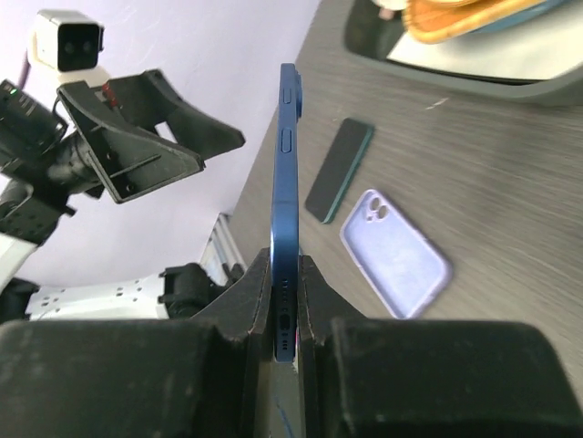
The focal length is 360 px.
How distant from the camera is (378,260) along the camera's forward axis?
39.3cm

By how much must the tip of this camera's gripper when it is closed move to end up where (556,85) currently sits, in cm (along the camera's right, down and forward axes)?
(16.4, -9.9, 6.7)

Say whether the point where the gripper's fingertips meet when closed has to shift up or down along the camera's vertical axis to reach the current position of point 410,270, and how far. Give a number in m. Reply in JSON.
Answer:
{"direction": "down", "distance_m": 0.034}

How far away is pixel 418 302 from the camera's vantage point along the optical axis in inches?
13.18

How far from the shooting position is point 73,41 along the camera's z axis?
0.979 ft

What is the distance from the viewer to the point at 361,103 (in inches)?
19.52

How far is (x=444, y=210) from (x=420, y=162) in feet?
0.212

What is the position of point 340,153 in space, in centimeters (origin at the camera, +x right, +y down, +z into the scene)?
(6.6, -9.0, 49.7)

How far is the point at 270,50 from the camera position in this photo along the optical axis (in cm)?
75.3

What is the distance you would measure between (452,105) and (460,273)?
0.170 metres

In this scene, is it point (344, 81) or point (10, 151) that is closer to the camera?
point (10, 151)

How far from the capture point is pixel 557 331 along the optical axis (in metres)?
0.239

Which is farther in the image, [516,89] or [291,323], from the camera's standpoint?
[516,89]

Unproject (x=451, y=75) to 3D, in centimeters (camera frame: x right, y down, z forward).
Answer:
(14.7, -13.2, 32.7)

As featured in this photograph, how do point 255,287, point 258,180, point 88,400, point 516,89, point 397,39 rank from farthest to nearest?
point 258,180, point 397,39, point 516,89, point 255,287, point 88,400

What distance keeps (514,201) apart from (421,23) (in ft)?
0.572

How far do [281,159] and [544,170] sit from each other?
246 mm

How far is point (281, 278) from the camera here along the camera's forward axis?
0.347ft

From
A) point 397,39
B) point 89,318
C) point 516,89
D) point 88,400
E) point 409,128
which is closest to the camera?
point 88,400

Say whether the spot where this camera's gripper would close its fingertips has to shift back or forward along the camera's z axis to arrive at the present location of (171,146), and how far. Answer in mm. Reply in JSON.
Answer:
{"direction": "forward", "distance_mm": 127}

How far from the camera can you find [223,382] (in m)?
0.051

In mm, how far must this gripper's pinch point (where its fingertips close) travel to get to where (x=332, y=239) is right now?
335

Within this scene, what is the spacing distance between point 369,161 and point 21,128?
0.367 meters

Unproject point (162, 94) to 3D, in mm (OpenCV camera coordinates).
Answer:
(-126, -120, 343)

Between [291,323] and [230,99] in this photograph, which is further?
[230,99]

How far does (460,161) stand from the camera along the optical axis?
0.336 meters

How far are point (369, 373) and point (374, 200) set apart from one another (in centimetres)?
40.5
